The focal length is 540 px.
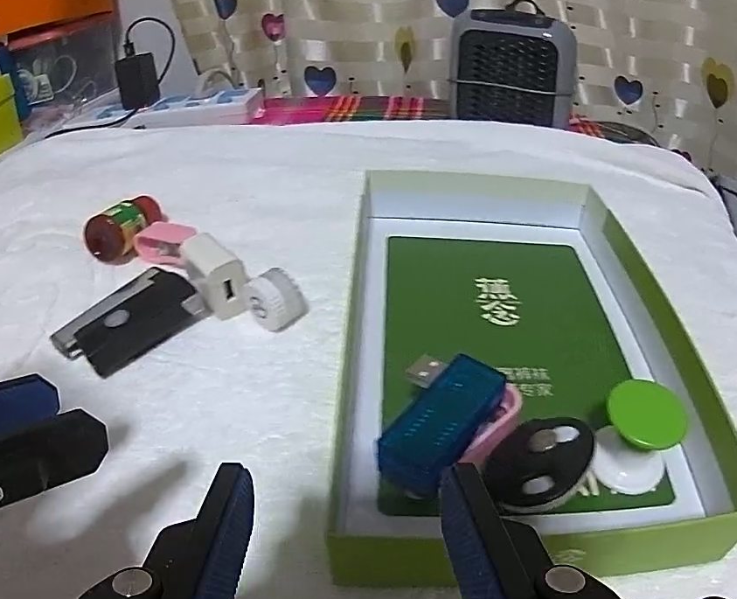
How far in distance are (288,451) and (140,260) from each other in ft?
0.604

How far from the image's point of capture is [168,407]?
22.4cm

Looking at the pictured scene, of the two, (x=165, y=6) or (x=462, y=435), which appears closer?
(x=462, y=435)

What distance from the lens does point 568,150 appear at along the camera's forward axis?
0.422 metres

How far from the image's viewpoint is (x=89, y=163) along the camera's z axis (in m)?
0.464

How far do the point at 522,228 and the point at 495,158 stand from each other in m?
0.113

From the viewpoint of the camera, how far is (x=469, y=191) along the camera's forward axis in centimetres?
32.7

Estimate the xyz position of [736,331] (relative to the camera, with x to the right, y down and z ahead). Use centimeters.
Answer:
(21.0, 1.4, 25.4)

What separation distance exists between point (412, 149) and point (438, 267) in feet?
0.582

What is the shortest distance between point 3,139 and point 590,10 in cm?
86.0

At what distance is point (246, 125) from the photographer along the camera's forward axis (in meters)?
0.525

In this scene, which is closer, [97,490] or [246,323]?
[97,490]

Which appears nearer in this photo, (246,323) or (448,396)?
(448,396)

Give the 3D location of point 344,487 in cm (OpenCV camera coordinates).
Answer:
(-0.8, 6.5, 17.9)

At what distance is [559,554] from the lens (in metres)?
0.139

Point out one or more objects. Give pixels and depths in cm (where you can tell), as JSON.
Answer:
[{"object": "blue USB stick", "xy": [442, 426], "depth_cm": 17.1}, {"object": "green-lidded white jar", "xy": [643, 435], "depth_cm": 16.4}, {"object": "green box", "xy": [731, 509]}]

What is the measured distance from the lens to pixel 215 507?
0.297 ft

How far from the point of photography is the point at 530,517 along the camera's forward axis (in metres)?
0.173
